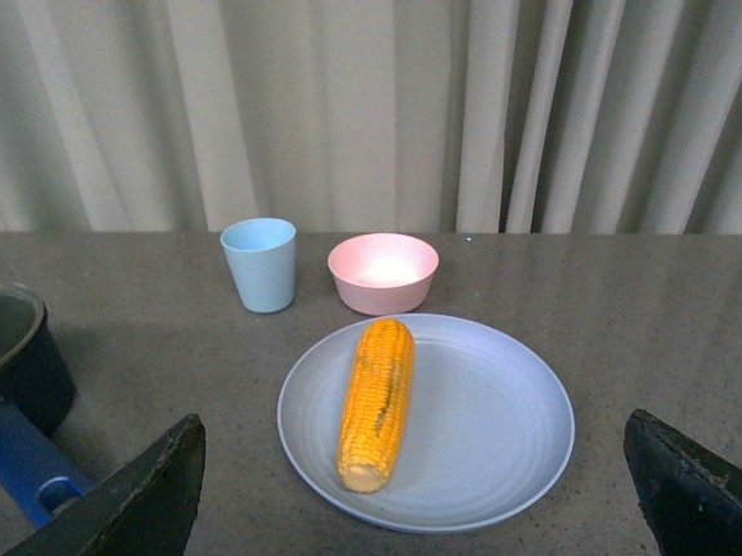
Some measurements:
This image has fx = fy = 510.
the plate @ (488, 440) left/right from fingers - right by 8.2 centimetres
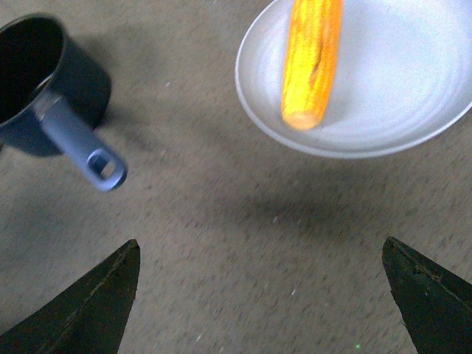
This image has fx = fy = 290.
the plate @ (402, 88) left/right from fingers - right by 14.5 centimetres
